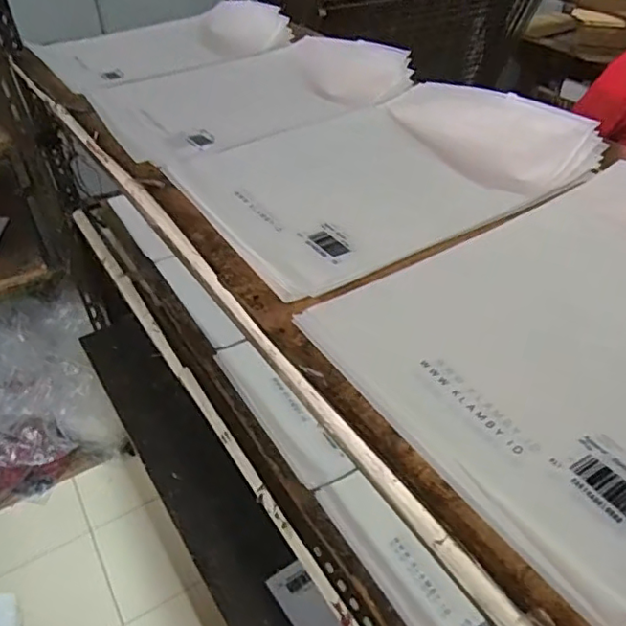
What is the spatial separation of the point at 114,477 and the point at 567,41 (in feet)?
7.325

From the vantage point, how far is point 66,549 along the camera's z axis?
5.170 feet

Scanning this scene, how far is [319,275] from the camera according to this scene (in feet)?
1.747

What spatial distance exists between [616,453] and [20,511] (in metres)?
1.694

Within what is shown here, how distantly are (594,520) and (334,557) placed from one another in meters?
0.405

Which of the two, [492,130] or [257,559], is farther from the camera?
[257,559]

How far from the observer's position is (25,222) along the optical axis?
1.527m

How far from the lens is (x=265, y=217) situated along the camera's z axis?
2.004 ft

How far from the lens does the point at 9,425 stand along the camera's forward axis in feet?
5.461

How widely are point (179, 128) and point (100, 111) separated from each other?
0.135 m

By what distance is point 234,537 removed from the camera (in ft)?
3.511

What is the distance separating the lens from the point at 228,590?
1028mm

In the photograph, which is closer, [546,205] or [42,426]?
[546,205]

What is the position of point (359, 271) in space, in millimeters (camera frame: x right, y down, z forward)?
(43, -38, 537)

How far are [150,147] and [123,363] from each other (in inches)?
30.27

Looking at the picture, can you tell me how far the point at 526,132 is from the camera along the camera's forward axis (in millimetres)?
655

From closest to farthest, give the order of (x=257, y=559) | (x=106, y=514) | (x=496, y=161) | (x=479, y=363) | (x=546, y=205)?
1. (x=479, y=363)
2. (x=546, y=205)
3. (x=496, y=161)
4. (x=257, y=559)
5. (x=106, y=514)

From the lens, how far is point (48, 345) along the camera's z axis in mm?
1821

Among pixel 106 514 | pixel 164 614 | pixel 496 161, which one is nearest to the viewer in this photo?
pixel 496 161

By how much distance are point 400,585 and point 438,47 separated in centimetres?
175.2

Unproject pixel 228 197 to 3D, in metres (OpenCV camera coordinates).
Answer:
(-0.092, -0.126, 0.639)

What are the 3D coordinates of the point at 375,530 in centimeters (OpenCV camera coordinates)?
(7.5, 26.0, 70.0)

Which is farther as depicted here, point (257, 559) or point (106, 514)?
point (106, 514)
